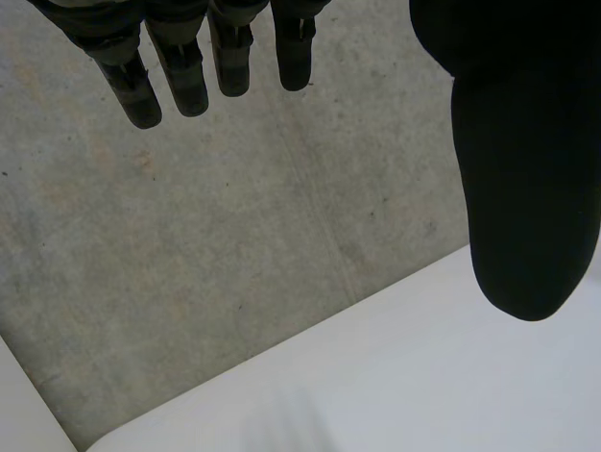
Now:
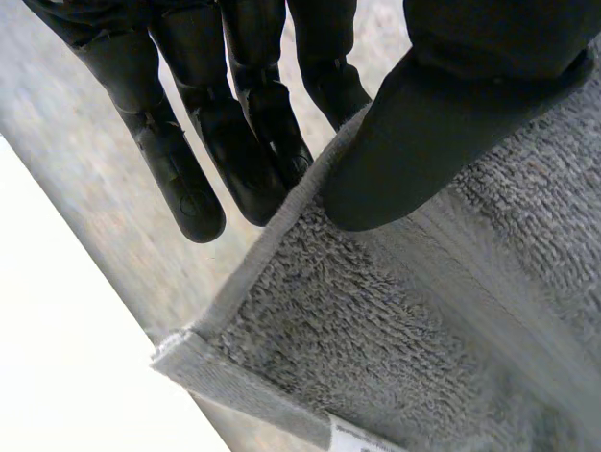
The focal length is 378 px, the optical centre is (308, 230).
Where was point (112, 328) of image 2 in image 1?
out of view
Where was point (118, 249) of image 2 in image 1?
out of view
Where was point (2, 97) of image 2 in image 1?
out of view
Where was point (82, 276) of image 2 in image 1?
out of view
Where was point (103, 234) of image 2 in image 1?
out of view
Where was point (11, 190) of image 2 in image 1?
out of view
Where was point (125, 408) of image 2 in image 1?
out of view
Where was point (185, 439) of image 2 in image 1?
out of view
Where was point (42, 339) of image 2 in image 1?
out of view
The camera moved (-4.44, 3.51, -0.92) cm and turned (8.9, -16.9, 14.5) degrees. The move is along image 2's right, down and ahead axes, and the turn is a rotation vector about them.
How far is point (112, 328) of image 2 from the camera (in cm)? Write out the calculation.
Match in image 1: out of view, so can't triangulate
Estimated depth ~ 71.6 cm
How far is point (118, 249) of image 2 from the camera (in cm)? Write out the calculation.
Match in image 1: out of view, so can't triangulate
Estimated depth ~ 73.7 cm
